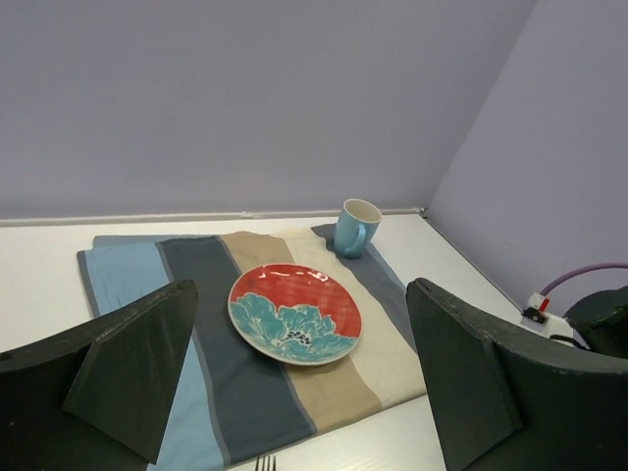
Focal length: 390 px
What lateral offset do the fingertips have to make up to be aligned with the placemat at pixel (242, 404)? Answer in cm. Left 8.6 centimetres
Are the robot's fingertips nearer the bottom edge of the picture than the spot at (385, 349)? No
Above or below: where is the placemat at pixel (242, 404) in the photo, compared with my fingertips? Below
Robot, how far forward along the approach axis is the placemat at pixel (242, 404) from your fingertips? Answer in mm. 61 millimetres
